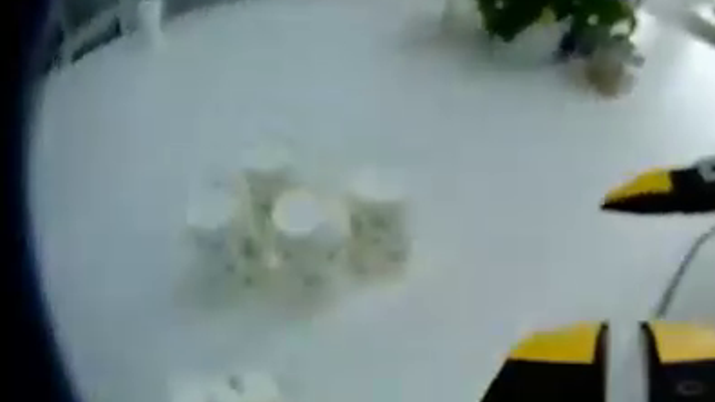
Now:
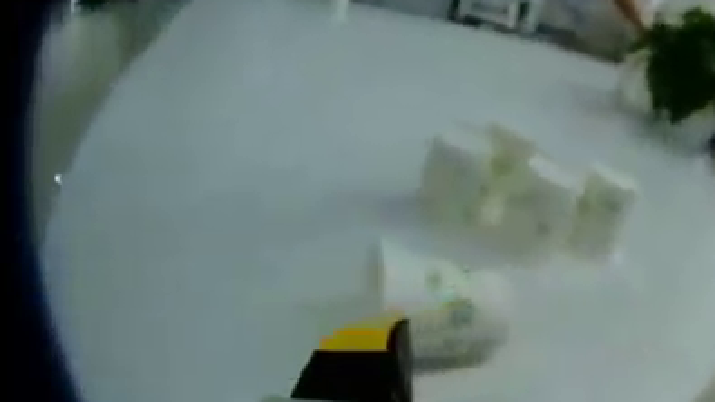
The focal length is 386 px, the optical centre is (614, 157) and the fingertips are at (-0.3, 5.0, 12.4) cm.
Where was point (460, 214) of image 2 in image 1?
[244, 279]
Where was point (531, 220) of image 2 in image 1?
[296, 276]
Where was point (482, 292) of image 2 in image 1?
[257, 399]
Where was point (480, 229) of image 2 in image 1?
[263, 287]
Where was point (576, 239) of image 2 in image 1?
[360, 265]
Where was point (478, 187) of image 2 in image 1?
[241, 249]
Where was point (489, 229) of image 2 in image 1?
[272, 282]
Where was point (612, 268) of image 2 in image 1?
[412, 277]
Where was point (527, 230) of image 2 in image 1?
[298, 286]
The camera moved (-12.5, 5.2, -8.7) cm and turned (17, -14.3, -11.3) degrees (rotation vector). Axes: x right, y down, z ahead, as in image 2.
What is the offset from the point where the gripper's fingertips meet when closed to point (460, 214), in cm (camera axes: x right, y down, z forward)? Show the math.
In image 1: (244, 279)
Lens distortion: too large to triangulate
Estimated depth: about 30.5 cm
Right of the camera: about -13.0 cm
Down from the camera: about 4.8 cm
From the fingertips = (right, down, depth) - fingertips = (-13.0, 4.8, 30.5) - (-0.3, 5.0, 12.4) = (-12.7, -0.2, 18.1) cm
Would closing now pinch that exact spot? no
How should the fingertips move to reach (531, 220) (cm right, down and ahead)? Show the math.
In image 1: (296, 276)
Lens distortion: too large to triangulate
Estimated depth: about 31.3 cm
Right of the camera: about -6.9 cm
Down from the camera: about 5.2 cm
From the fingertips = (right, down, depth) - fingertips = (-6.9, 5.2, 31.3) - (-0.3, 5.0, 12.4) = (-6.6, 0.2, 18.9) cm
Would closing now pinch that exact spot? no
